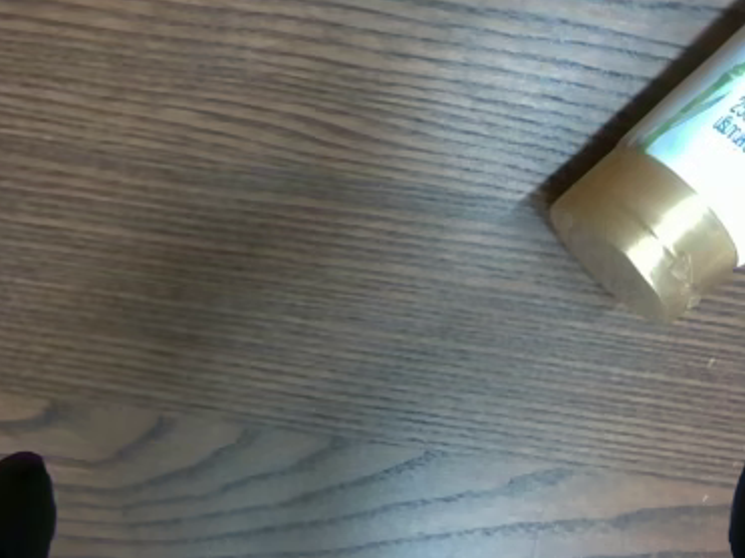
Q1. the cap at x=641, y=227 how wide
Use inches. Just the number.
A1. 1.8

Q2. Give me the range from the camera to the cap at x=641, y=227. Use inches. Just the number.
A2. 6.7

